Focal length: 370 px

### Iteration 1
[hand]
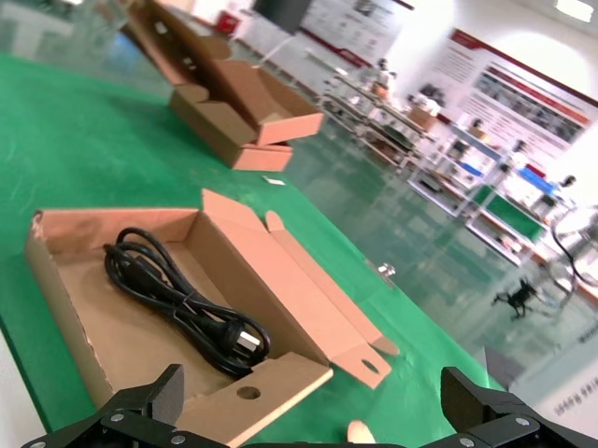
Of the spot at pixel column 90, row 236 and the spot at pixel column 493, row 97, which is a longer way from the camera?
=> The spot at pixel column 493, row 97
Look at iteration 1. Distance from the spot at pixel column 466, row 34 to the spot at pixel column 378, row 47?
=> Around 121 cm

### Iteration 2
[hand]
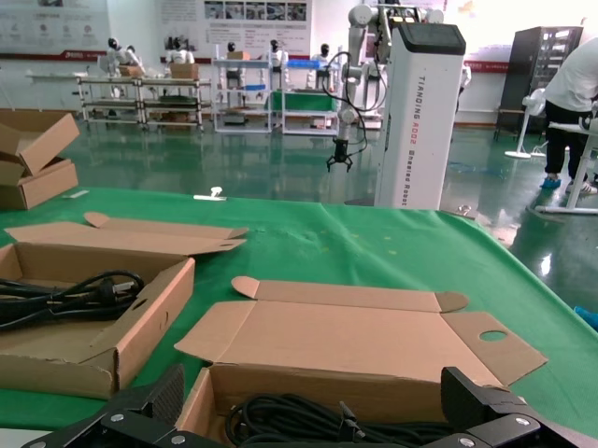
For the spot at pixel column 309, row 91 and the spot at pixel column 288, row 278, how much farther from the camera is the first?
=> Around 402 cm
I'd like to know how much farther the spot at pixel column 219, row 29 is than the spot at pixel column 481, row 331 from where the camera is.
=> Around 465 cm
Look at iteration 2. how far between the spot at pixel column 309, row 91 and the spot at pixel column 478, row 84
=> Around 245 cm
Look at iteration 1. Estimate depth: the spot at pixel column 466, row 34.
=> Around 485 cm
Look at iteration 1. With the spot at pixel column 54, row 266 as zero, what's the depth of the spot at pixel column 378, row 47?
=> Around 514 cm
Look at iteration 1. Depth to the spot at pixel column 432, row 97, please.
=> Around 515 cm
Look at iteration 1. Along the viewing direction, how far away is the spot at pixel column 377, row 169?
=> Around 455 cm
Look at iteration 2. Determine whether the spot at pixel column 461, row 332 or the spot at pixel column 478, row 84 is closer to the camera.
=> The spot at pixel column 461, row 332
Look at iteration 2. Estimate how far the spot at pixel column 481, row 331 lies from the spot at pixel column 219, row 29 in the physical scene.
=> Around 562 cm
